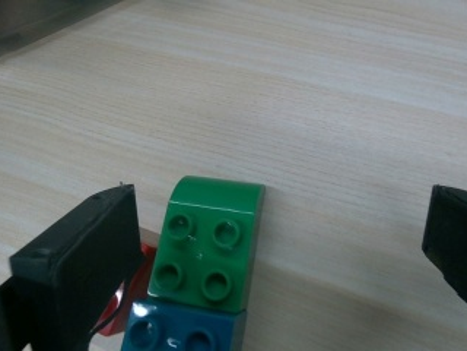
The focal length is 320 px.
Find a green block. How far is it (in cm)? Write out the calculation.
Location: (200, 275)
Edges: (196, 305), (215, 180)
Span in the image = sqrt((215 - 196)^2 + (305 - 180)^2) = 126 px
True span: about 4.4 cm
Distance = focal length * true span / span in the image = 320 * 4.4 / 126 = 11.2 cm
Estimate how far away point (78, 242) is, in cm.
6.2
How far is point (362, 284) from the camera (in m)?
0.12
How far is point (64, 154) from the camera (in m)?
0.15
